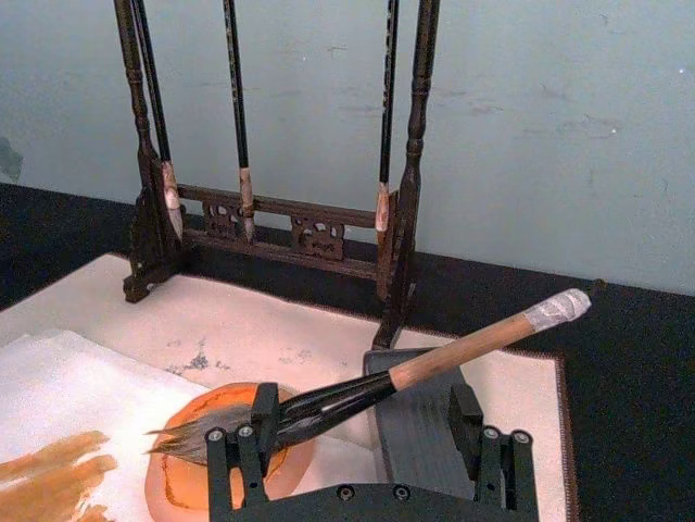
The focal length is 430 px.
Input: How far is pixel column 396, row 228 from me, looking through this camera? I need it in centimetres.
Output: 32.4 centimetres
Input: What is the depth value of pixel column 301, row 437? I need it in centimetres.
Output: 22.5 centimetres
Input: Checking: how far is pixel column 536, row 340 from my camera right now? I need it in centimetres.
Output: 36.9 centimetres
Input: How far does the camera sit from pixel column 671, row 285? I need it in centimetres.
Output: 43.5 centimetres
Input: For this image, determine the depth of pixel column 164, row 232. I need it in centimetres.
Output: 42.4 centimetres
Input: Give me the range from the camera to pixel column 645, row 410. I need it in centimetres.
Output: 29.9 centimetres
Input: How far off is pixel column 635, row 445 from whoever took this picture? I need it in centimetres.
Output: 27.4 centimetres
